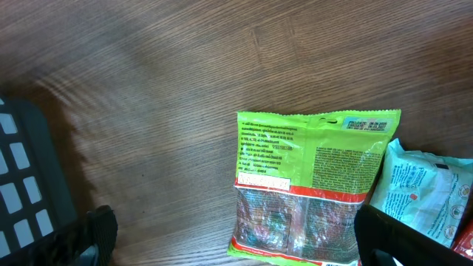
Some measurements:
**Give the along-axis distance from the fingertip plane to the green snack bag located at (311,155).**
0.118 m.

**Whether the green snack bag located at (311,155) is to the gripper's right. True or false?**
true

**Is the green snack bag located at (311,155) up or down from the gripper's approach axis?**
Down.

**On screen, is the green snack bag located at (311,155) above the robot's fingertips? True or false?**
True.

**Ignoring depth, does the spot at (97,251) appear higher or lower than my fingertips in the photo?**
Lower.

